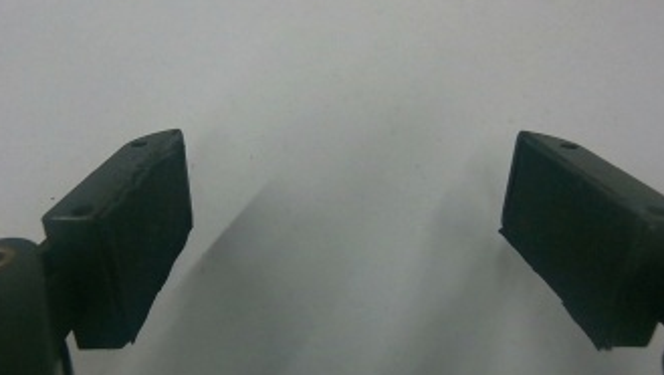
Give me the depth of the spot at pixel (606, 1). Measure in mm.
approx. 143 mm
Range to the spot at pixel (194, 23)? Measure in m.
approx. 0.142 m
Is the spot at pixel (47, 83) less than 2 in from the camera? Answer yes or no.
no
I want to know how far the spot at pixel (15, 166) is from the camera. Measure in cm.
approx. 12.1 cm
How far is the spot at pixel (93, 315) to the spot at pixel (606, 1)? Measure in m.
approx. 0.168 m
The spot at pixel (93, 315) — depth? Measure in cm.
approx. 6.8 cm
